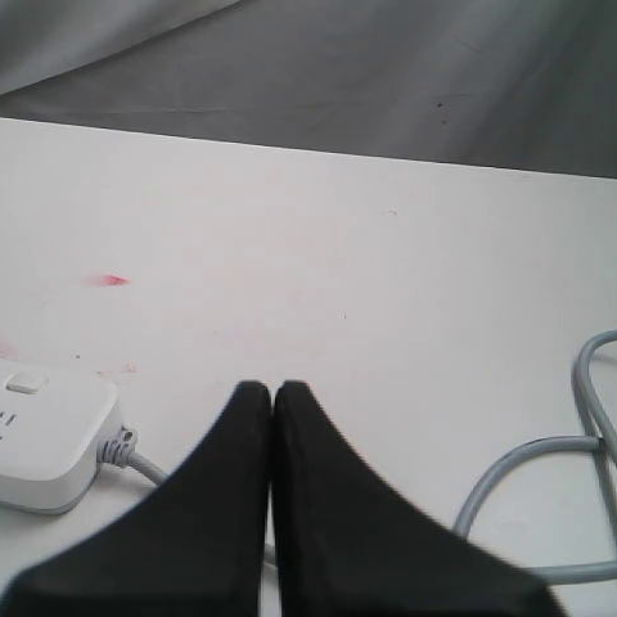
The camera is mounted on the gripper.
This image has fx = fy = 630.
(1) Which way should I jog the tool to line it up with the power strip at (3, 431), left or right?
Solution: Left, I think.
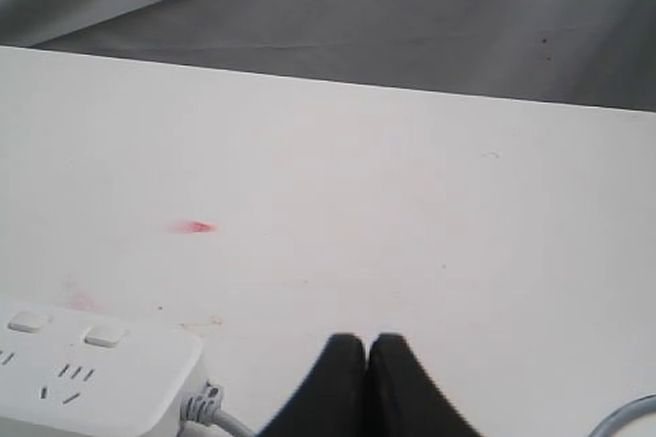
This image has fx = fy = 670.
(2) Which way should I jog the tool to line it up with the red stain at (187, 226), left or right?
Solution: Left, I think.
